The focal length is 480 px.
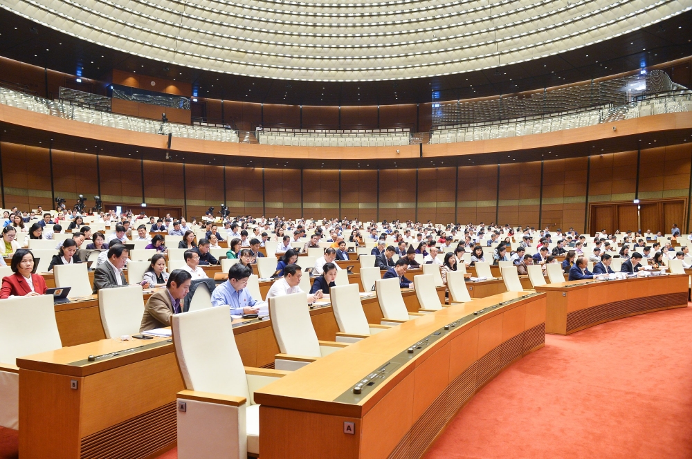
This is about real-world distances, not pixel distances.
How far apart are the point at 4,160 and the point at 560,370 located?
2031 cm

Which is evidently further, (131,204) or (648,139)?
(131,204)

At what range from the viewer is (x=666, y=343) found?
5.85 meters

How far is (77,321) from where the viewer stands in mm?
3982

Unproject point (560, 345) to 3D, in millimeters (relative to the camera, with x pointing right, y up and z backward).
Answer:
(2635, -1435, -5863)

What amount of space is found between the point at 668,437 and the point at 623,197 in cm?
1879

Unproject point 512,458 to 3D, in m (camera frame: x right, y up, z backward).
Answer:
(1.00, -1.38, -2.86)

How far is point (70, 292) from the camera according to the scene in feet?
15.9

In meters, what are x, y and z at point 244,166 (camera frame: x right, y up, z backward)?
(-5.06, 3.12, -23.77)

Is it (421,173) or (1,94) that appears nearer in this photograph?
(1,94)

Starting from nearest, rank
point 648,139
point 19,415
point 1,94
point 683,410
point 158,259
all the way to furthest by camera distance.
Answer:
point 19,415
point 683,410
point 158,259
point 1,94
point 648,139

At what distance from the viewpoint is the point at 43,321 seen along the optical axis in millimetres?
2930

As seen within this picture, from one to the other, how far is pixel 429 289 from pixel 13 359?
3.95 metres

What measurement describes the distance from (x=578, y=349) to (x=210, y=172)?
67.3 ft

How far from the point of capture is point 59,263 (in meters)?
5.55

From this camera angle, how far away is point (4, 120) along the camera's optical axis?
13820 millimetres

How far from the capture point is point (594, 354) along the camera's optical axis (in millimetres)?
5336

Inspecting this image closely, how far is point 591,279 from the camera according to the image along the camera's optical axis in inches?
293

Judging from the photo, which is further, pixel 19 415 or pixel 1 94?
pixel 1 94

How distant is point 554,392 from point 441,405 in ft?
4.78

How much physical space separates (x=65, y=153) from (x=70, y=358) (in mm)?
20478

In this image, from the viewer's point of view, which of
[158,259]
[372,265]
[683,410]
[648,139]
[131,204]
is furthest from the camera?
[131,204]

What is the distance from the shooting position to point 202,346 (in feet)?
7.84
